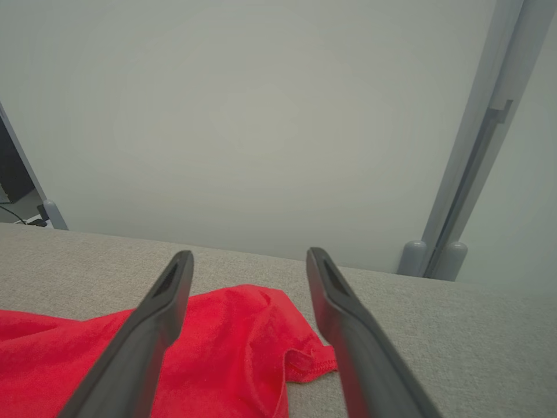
Q: Could you estimate how far the point at x=400, y=82 is from the camera?
A: Approx. 423 mm.
Q: Tell me the distance between the point at x=485, y=156 and the point at x=290, y=66.
A: Approx. 314 mm.
Q: What distance separates the point at x=485, y=156 from the camera?
A: Approx. 458 mm.
Q: distance from camera to the point at x=266, y=240?
A: Approx. 585 mm.
Q: What's the distance to the point at x=342, y=28 from the camera position?
A: Approx. 396 mm.
Q: Taking depth into account, what's the distance between the point at x=342, y=28 and the point at x=25, y=240?
A: Approx. 517 mm.
Q: Measure the point at x=400, y=82 to the point at x=266, y=240, straight line.
A: Approx. 342 mm.
Q: Estimate how far from the lens the point at x=25, y=240 is.
A: Approx. 365 mm.
